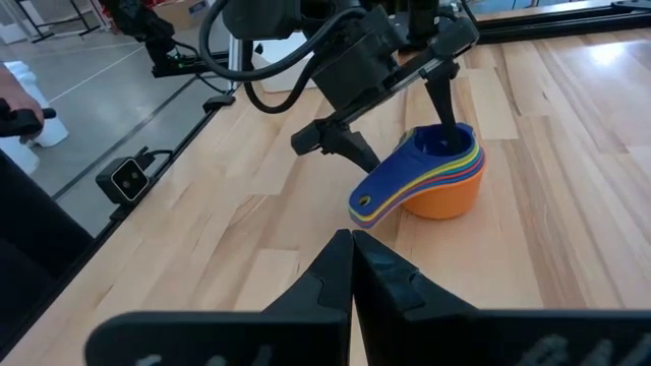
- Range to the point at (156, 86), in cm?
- 314.0cm.
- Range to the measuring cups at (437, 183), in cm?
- 27.8cm.
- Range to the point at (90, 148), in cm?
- 241.3cm.
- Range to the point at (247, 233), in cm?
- 35.5cm.
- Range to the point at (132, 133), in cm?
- 247.2cm.
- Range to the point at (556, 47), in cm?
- 54.9cm.
